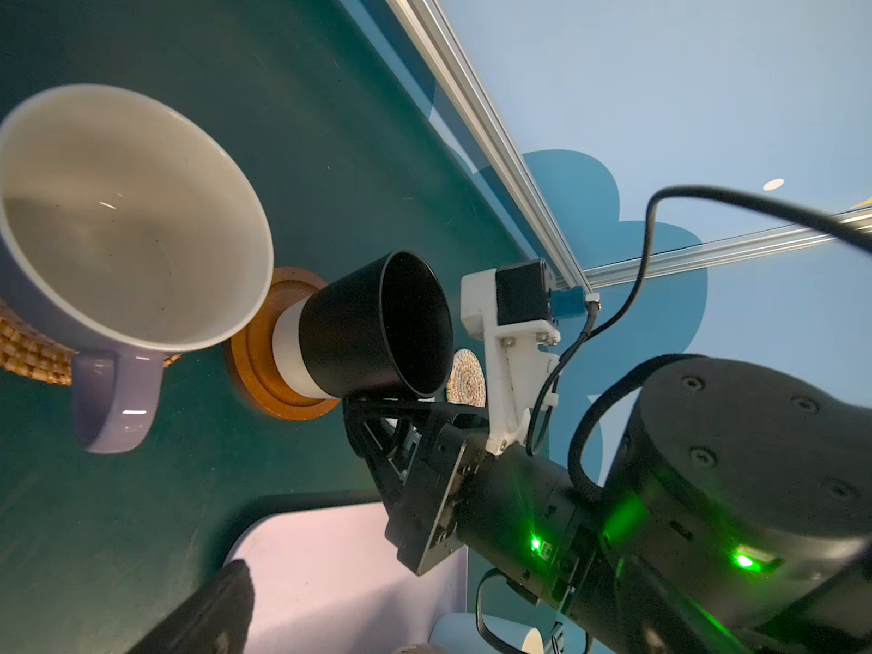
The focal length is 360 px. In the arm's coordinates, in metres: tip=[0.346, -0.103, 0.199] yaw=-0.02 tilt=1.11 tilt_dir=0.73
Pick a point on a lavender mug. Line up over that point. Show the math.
Lavender mug: pixel (123, 246)
Spot straight below the gripper: (141, 505)
Gap right in the picture ≈ -0.025 m
Gap up in the picture ≈ 0.125 m
Picture right, in the arm's axes = (cos(yaw), sin(yaw)) = (cos(-0.02), sin(-0.02)) = (1.000, -0.020)
Picture up, in the arm's axes = (-sin(yaw), cos(yaw)) = (0.020, 1.000)
Move = gap right · picture right + gap up · picture up = -0.025 · (1.000, -0.020) + 0.125 · (0.020, 1.000) = (-0.023, 0.126) m
Target = tip + move = (0.346, -0.103) + (-0.023, 0.126) = (0.323, 0.023) m
Length of the move = √((-0.023)² + 0.126²) = 0.128 m
Lined up before moving (within 0.02 m)? 0.128 ≥ 0.02, so no
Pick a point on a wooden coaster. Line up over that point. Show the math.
Wooden coaster: pixel (250, 352)
Spot straight below the gripper: (141, 505)
Gap right in the picture ≈ 0.045 m
Gap up in the picture ≈ 0.083 m
Picture right, in the arm's axes = (cos(yaw), sin(yaw)) = (cos(-0.02), sin(-0.02)) = (1.000, -0.020)
Picture up, in the arm's axes = (-sin(yaw), cos(yaw)) = (0.020, 1.000)
Move = gap right · picture right + gap up · picture up = 0.045 · (1.000, -0.020) + 0.083 · (0.020, 1.000) = (0.047, 0.082) m
Target = tip + move = (0.346, -0.103) + (0.047, 0.082) = (0.393, -0.021) m
Length of the move = √(0.047² + 0.082²) = 0.095 m
Lined up before moving (within 0.02 m)? 0.095 ≥ 0.02, so no
